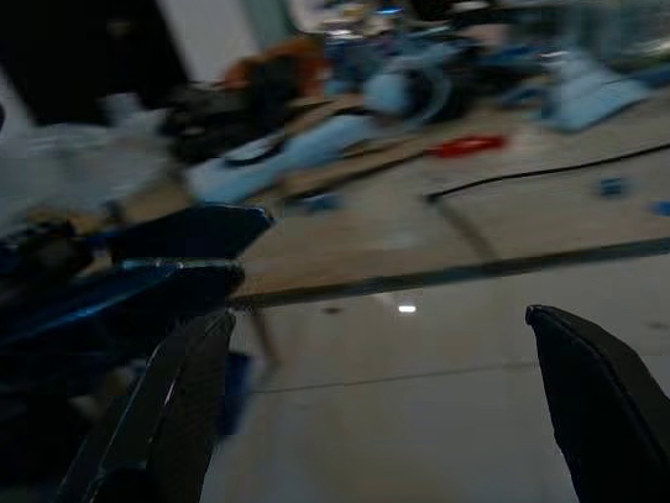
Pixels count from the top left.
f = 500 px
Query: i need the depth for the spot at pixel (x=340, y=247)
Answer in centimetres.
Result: 34.7 cm
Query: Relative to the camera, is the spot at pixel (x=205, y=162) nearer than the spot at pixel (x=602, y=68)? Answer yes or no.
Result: no
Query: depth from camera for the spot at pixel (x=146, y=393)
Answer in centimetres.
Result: 7.5 cm
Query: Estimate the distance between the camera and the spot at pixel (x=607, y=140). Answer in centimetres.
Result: 37.0 cm
